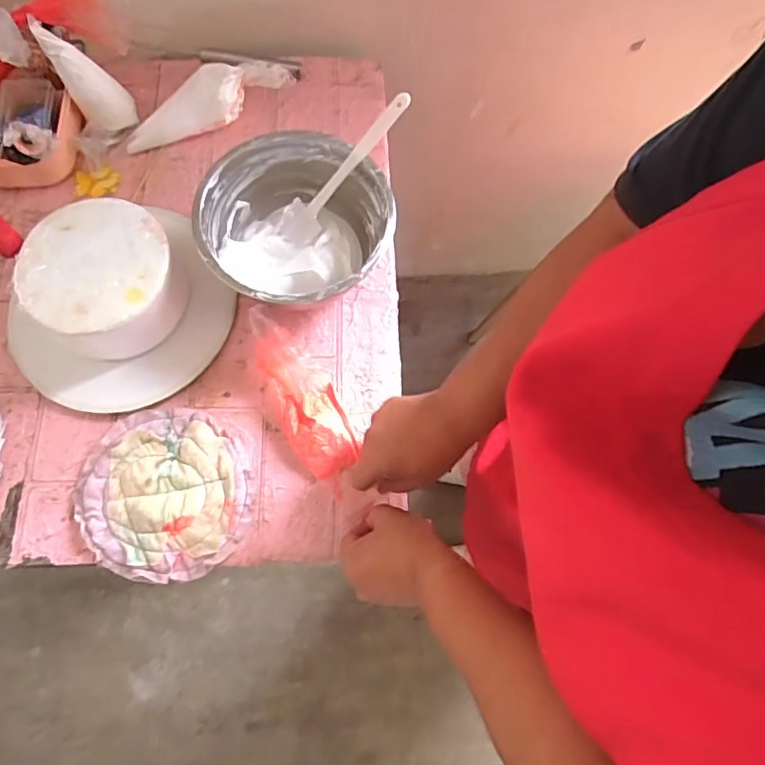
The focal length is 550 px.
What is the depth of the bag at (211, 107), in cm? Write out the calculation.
Endpoints: (126, 151), (265, 61)
Real size ~ 20.0 cm
Size in the image = sqrt((265 - 126)**2 + (151 - 61)**2) = 166 px
Distance from the camera = focal length * real size / size in the image = 550 * 20.0 / 166 = 66.3 cm
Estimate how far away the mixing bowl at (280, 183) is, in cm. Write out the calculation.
Endpoints: (191, 218), (395, 218)
Real size ~ 21.0 cm
Size in the image = 395 - 191 = 204 px
Distance from the camera = focal length * real size / size in the image = 550 * 21.0 / 204 = 56.6 cm
